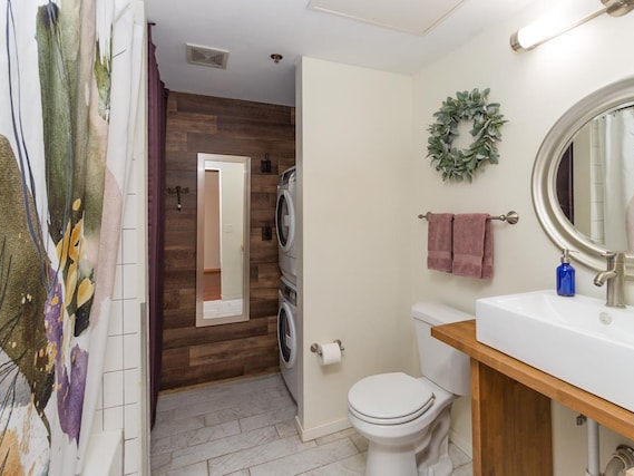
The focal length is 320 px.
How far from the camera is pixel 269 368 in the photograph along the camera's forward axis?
9.22ft

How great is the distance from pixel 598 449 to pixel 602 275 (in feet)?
2.24

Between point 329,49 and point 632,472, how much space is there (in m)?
2.14

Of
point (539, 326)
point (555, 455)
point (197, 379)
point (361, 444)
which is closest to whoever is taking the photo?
point (539, 326)

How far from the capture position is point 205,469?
1744 millimetres

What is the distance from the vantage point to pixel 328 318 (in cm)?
202

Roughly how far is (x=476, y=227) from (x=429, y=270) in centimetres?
51

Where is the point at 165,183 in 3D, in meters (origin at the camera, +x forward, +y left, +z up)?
(2.45, 1.14, 0.41)

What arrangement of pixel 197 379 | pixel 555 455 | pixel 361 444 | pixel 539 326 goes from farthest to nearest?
1. pixel 197 379
2. pixel 361 444
3. pixel 555 455
4. pixel 539 326

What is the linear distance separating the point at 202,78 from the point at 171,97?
390 millimetres

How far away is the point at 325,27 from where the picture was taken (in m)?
1.66

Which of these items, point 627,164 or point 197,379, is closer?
point 627,164

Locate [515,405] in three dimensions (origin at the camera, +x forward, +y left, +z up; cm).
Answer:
(130, -83, -70)

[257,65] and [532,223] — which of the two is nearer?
[532,223]

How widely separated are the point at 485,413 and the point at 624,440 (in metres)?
0.51

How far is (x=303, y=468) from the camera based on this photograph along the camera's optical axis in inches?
68.2

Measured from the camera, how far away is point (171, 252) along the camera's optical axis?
8.38 ft

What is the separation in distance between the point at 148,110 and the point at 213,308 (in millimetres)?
1597

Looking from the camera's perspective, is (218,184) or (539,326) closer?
(539,326)

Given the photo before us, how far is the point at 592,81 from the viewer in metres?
1.21

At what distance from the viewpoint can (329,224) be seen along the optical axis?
6.62ft

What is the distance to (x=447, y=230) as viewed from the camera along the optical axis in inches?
70.7

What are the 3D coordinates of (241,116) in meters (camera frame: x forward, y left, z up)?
(2.70, 0.63, 1.02)
